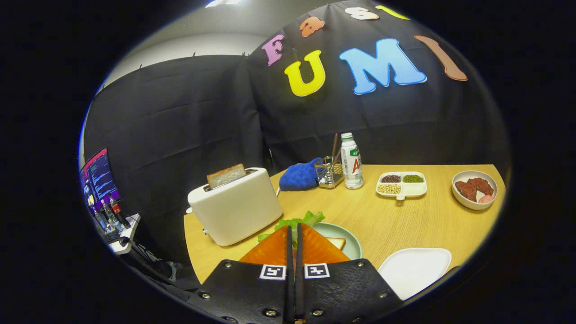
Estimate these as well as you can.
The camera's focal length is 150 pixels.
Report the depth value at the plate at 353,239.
22.4 centimeters.
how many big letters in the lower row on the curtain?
Three
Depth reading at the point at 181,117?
75.1 centimeters.
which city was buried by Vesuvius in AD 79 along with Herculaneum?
Pompeii was buried by that eruption.
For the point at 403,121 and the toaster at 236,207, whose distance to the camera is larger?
The point at 403,121.
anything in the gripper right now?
Nothing that I can see
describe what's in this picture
A fisheye view over a wooden table with a white toaster, plates, a bottle and some food, with black curtains and colorful letters behind and gripper jaws in front.
